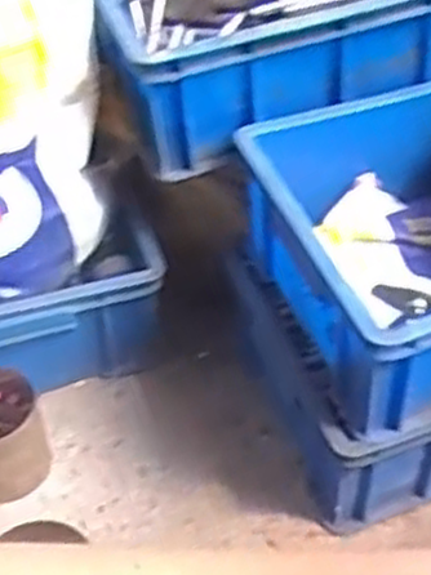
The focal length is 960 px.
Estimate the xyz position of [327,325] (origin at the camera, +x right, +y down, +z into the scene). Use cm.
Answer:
(9.7, 3.3, 83.1)

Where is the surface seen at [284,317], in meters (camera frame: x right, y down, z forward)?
(0.069, 0.030, 0.956)

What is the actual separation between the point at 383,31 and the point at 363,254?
0.214 m

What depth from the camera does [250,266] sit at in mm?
950

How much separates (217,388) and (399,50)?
0.390 metres

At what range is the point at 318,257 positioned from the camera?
81.7cm

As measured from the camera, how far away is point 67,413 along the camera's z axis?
104.1 centimetres

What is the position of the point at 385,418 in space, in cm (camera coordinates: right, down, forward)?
(14.3, 11.1, 80.0)

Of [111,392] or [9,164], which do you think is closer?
[9,164]

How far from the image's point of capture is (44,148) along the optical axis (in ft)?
2.994

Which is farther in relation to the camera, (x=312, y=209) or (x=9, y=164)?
(x=312, y=209)

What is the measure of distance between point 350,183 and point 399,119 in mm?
81

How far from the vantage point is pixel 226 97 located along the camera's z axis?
2.892 feet

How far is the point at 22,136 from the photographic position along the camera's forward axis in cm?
90.4

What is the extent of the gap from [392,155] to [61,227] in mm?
335

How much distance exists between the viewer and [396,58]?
2.999ft

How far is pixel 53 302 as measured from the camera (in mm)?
956

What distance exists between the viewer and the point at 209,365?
3.309 feet

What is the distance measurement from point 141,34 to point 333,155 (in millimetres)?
221

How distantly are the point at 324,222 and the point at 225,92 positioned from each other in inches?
7.12

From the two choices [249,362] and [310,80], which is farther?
[249,362]
